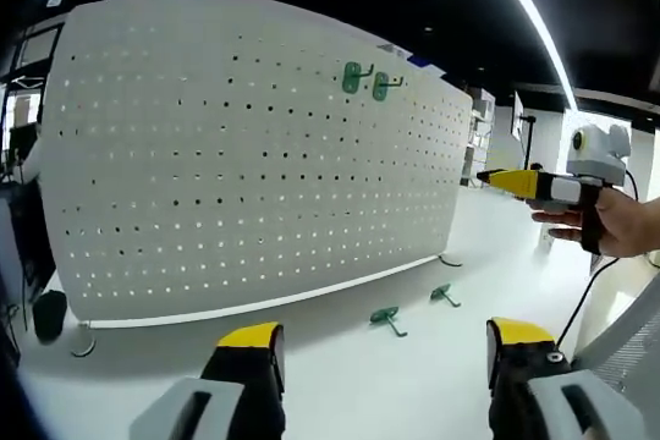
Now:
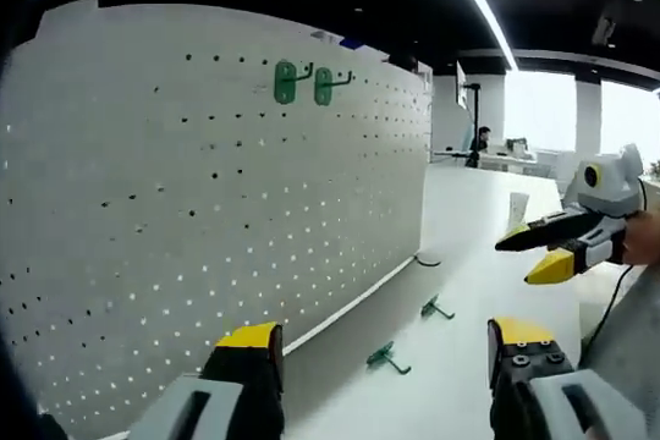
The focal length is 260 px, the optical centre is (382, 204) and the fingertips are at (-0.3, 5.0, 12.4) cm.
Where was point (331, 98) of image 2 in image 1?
[386, 96]
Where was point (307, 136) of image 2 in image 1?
[362, 123]
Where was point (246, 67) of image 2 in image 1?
[315, 58]
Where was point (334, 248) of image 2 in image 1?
[360, 232]
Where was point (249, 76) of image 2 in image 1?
[324, 67]
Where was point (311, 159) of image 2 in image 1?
[361, 142]
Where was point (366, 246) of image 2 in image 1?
[394, 235]
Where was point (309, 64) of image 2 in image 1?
[370, 65]
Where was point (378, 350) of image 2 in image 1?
[382, 311]
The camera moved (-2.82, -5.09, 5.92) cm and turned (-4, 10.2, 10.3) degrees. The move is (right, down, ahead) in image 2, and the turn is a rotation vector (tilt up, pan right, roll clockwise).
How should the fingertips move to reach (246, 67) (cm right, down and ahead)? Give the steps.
Match in image 1: (315, 58)
Lens distortion: too large to triangulate
Depth ≈ 18.6 cm
Right of the camera ≈ -12.3 cm
Down from the camera ≈ -12.3 cm
Offset = (right, down, depth) - fingertips = (-12.3, -12.3, 18.6) - (-0.3, 5.0, 12.4) = (-12.0, -17.3, 6.2) cm
If I closed now, would that point be between the fingertips? no
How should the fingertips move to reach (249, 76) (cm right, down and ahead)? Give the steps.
Match in image 1: (324, 67)
Lens distortion: too large to triangulate
Depth ≈ 19.1 cm
Right of the camera ≈ -12.0 cm
Down from the camera ≈ -11.6 cm
Offset = (right, down, depth) - fingertips = (-12.0, -11.6, 19.1) - (-0.3, 5.0, 12.4) = (-11.7, -16.6, 6.7) cm
If I closed now, would that point be between the fingertips? no
